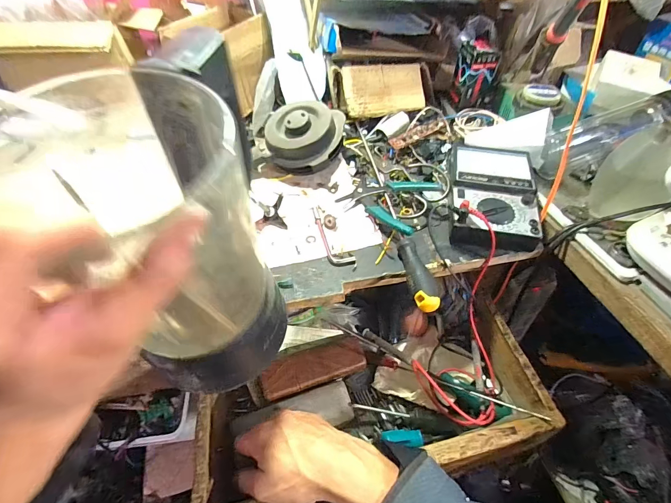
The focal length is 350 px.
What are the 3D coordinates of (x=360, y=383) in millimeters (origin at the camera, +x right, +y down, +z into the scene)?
(37, 187, 507)

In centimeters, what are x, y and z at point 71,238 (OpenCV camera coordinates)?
(-9.6, -0.5, 13.4)

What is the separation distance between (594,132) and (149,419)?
103.9cm

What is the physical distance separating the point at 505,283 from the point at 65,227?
21.08 inches

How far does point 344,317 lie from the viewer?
551mm

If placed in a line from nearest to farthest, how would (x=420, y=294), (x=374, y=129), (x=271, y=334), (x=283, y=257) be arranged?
(x=271, y=334) → (x=420, y=294) → (x=283, y=257) → (x=374, y=129)

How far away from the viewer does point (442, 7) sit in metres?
0.683

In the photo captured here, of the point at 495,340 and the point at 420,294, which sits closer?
the point at 420,294

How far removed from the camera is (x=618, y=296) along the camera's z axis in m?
0.387

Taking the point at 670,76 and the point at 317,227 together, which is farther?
the point at 670,76

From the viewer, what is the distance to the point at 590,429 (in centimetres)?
57.8

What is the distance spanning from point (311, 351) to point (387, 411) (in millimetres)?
134

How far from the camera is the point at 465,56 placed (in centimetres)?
56.0

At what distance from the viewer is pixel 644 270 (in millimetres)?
379

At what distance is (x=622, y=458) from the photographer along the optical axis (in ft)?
1.784

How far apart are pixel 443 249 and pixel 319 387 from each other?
0.820 feet

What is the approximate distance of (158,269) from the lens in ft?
0.473

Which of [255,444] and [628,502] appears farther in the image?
[628,502]

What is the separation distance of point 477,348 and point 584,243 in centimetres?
19.3

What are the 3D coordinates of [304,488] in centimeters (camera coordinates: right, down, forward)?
(-2.6, 21.1, 32.4)

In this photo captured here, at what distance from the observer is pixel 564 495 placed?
576 millimetres

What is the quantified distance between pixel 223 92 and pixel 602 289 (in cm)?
46.0

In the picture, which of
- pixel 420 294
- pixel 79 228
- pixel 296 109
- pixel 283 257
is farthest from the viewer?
pixel 296 109
